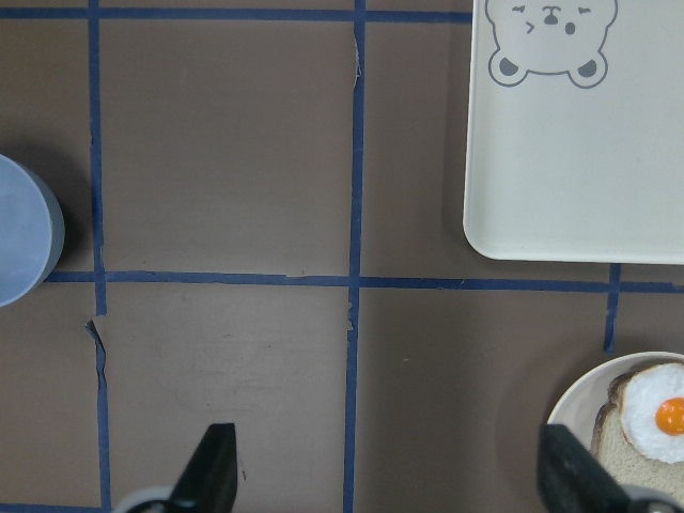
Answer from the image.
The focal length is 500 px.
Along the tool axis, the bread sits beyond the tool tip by 287 millimetres.
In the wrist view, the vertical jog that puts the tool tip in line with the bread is 161 millimetres down.
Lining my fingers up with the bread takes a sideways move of 241 millimetres right.
